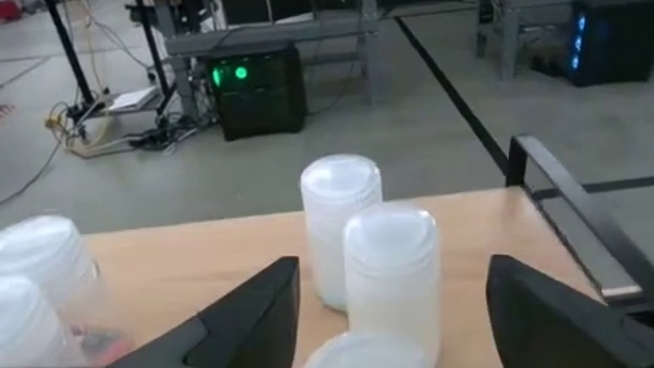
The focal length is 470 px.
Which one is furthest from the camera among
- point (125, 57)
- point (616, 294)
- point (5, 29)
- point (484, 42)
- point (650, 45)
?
point (5, 29)

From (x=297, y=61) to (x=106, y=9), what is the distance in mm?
2017

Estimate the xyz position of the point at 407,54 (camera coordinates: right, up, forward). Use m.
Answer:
(0.624, 0.995, 3.630)

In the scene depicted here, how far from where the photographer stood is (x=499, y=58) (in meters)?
3.23

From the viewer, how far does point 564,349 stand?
72mm

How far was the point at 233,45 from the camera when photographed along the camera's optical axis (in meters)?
2.67

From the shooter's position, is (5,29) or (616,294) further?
(5,29)

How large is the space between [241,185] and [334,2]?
4.059 ft

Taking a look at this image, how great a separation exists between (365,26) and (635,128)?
1490 mm

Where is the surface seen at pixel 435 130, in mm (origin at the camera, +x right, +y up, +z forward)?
(594, 293, 2563)

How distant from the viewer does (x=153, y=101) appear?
3149 millimetres

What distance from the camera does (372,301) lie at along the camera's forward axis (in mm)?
155

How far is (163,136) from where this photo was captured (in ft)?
9.49

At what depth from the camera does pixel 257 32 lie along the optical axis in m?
2.69

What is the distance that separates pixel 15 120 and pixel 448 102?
298.5cm

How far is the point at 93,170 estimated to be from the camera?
8.688 feet

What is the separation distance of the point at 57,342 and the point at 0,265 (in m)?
0.03

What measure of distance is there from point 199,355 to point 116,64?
4.10m

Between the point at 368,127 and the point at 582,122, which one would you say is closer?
the point at 582,122

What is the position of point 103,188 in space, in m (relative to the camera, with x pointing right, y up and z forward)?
(-1.138, -0.023, 2.460)

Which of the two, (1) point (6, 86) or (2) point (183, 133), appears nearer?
(2) point (183, 133)

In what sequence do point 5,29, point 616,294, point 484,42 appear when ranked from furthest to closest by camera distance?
point 5,29 → point 484,42 → point 616,294

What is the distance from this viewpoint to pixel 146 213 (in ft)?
7.28
